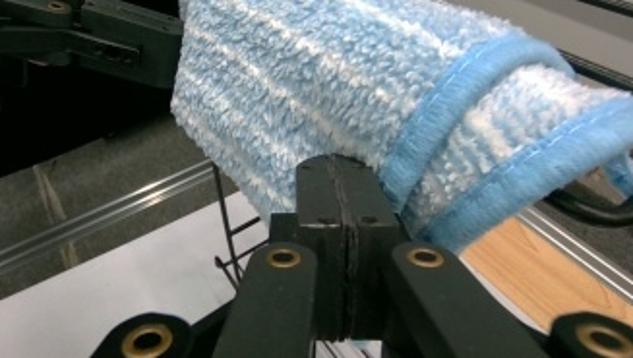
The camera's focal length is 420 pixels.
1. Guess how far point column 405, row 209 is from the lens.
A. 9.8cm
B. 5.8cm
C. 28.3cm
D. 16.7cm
A
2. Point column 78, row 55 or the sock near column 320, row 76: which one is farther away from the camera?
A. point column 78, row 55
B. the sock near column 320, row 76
A
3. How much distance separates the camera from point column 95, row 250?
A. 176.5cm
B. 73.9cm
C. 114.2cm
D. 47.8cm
C
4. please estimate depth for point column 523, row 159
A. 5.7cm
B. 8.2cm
B
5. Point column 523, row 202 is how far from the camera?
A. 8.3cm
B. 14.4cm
A
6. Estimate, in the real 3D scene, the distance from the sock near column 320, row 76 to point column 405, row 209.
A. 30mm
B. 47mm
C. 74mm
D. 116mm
B
